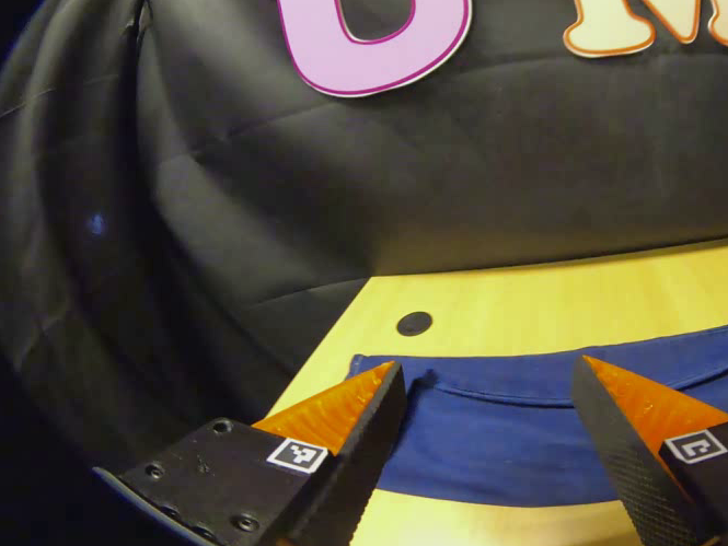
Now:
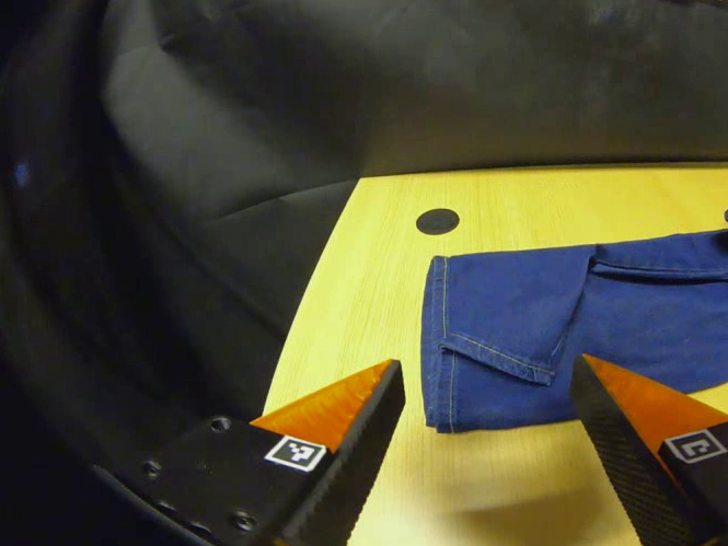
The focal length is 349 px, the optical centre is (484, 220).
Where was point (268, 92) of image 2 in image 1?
[278, 208]
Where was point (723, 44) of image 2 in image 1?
[708, 98]
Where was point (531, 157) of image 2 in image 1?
[516, 256]
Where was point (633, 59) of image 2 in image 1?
[598, 143]
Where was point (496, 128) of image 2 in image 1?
[473, 232]
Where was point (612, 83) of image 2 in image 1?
[581, 174]
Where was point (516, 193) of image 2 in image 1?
[494, 295]
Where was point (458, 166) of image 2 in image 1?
[453, 268]
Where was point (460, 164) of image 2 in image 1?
[449, 266]
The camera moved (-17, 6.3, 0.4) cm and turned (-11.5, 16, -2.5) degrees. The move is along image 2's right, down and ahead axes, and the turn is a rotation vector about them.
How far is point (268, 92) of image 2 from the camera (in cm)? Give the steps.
Match in image 1: (278, 208)
Lens distortion: too large to triangulate
Estimated depth ≈ 36.8 cm
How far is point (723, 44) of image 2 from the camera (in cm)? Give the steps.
Match in image 1: (708, 98)
Lens distortion: too large to triangulate
Estimated depth ≈ 37.5 cm
